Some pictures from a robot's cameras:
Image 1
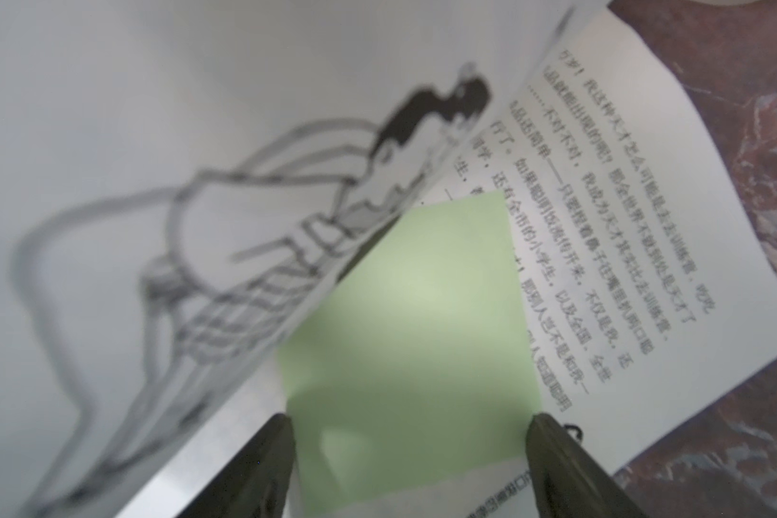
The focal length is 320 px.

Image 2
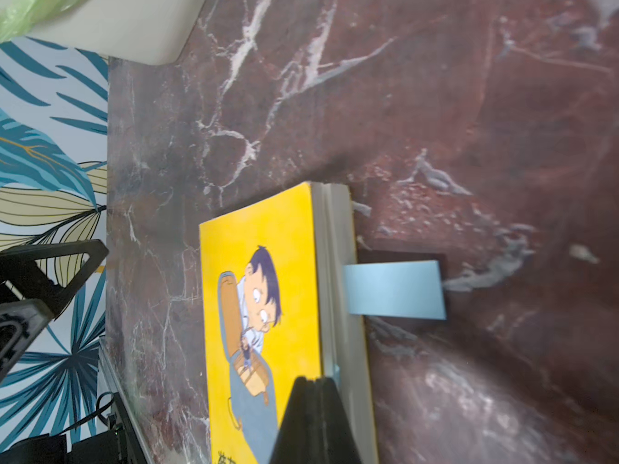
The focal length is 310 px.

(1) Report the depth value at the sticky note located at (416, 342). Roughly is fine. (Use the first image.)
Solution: ~10 cm
